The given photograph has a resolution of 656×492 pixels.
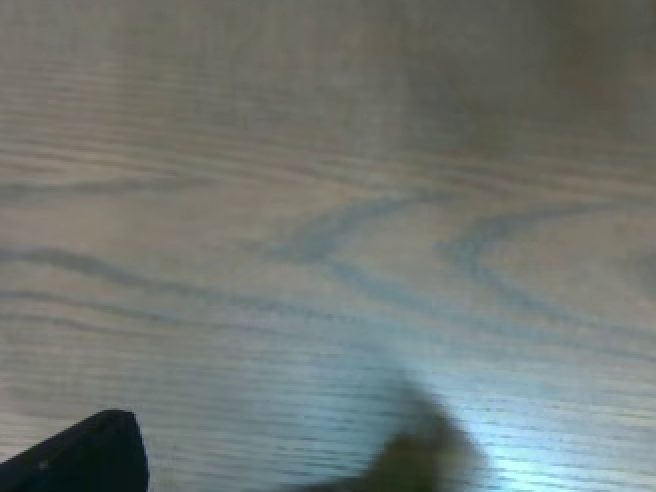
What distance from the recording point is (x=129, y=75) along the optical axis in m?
0.428

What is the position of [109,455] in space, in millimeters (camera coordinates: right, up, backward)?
(-29, -28, -94)

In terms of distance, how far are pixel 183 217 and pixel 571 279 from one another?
23.6cm

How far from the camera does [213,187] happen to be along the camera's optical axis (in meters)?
0.412

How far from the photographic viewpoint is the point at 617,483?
352mm

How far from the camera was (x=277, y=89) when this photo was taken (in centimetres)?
40.8

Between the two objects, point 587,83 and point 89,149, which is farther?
point 89,149

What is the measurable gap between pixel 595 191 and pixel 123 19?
1.031 ft

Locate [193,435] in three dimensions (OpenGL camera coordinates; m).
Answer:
(-0.077, -0.110, -0.403)

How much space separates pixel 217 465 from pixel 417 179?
0.204 m

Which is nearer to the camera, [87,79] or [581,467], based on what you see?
[581,467]

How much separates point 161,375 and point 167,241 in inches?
3.14

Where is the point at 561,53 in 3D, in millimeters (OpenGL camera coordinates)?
(141, 118, -375)

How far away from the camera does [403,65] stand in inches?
15.50

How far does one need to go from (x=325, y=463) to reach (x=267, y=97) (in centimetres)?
22.2

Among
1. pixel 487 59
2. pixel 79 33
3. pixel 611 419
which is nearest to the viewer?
pixel 611 419

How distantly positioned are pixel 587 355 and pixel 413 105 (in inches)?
7.12

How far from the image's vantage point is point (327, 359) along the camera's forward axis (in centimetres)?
39.0

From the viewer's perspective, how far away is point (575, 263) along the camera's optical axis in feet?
1.195

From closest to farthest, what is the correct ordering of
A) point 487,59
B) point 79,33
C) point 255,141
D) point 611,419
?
point 611,419, point 487,59, point 255,141, point 79,33

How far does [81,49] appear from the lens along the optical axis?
0.436m

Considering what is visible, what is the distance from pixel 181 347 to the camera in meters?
0.408

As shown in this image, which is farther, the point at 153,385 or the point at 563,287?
the point at 153,385
